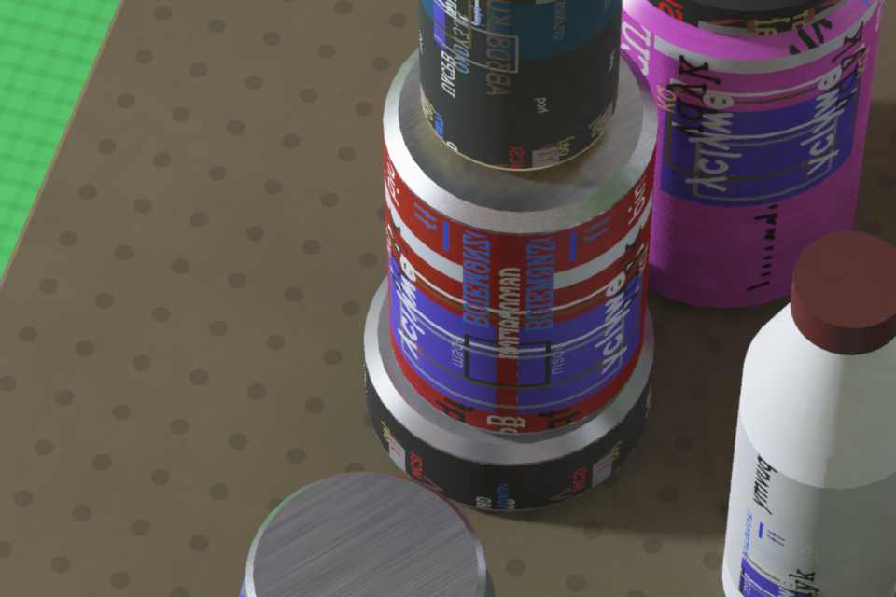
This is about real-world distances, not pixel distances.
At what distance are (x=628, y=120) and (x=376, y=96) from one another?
0.198 m

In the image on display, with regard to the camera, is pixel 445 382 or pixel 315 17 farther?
pixel 315 17

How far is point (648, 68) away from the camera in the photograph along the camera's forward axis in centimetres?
112.3

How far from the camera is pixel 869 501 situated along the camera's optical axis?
1.079 meters

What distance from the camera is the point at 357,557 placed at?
1032 millimetres

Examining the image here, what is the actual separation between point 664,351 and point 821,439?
0.155 meters

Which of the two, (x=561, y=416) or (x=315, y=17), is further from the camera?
(x=315, y=17)

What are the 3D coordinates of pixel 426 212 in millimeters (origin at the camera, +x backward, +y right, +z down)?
(-1068, -6, -23)

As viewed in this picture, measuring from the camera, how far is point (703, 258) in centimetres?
118.6

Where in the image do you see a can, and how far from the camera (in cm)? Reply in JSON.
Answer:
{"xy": [518, 267], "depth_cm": 107.2}

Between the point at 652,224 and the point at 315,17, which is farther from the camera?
the point at 315,17

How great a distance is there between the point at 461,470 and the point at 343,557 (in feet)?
0.420

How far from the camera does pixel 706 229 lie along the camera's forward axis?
1173 millimetres

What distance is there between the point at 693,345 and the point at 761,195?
0.067 meters

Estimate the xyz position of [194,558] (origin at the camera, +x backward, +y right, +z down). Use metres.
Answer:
(-1.167, -0.074, 0.076)

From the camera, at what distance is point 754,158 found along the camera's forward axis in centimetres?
114.2

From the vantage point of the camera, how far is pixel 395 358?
116.3 centimetres

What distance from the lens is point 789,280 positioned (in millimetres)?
1202
